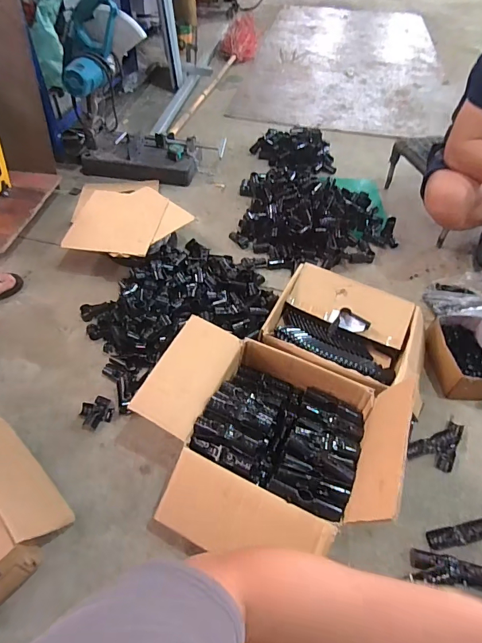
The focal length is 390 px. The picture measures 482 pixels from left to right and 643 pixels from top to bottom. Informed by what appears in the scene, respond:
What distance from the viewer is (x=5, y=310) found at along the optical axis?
3.537 ft

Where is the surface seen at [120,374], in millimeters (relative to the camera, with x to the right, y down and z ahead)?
(-296, 127, 961)

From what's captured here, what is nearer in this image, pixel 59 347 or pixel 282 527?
pixel 282 527

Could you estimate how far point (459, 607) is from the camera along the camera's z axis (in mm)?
338

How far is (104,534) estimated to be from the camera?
2.630 feet

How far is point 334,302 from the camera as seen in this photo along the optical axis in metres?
1.049

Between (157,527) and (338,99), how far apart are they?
2136mm

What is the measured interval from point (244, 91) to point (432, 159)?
132.9cm

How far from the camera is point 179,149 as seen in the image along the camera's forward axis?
147.8 centimetres

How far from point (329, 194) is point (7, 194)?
3.634ft

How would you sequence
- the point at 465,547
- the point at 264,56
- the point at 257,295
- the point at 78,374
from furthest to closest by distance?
the point at 264,56 → the point at 257,295 → the point at 78,374 → the point at 465,547

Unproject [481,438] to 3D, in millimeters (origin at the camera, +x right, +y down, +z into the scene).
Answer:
(550, 264, 951)

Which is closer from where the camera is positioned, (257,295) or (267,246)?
(257,295)

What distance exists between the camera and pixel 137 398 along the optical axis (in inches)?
30.53

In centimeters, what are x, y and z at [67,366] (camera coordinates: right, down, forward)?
(-44.4, 11.2, 99.6)

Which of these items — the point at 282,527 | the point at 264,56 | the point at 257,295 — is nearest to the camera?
the point at 282,527

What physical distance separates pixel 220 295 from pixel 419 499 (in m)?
0.659

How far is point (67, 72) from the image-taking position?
3.999 feet

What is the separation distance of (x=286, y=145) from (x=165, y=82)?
0.995 metres

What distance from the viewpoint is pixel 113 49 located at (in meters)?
1.315

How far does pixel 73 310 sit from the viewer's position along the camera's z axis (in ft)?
3.539

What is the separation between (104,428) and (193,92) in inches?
71.36

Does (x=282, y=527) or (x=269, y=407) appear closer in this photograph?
(x=282, y=527)
